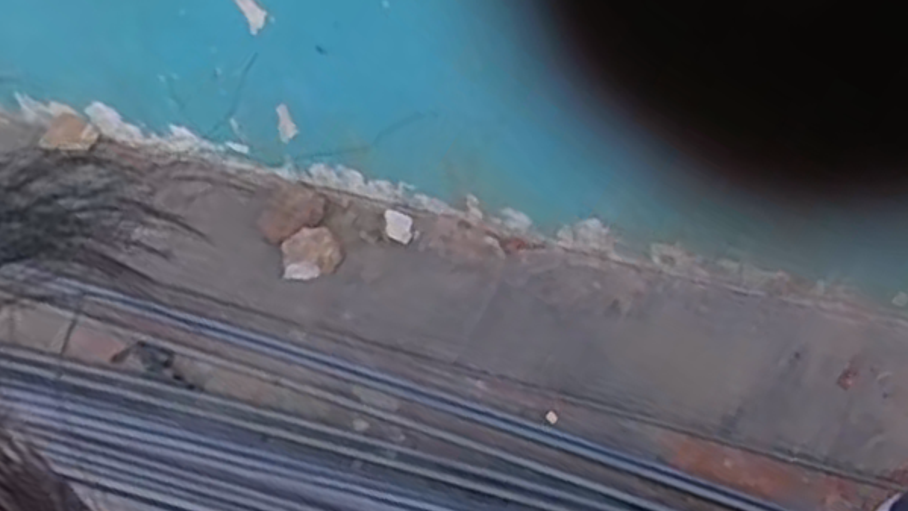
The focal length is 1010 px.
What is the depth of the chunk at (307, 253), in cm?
118.0
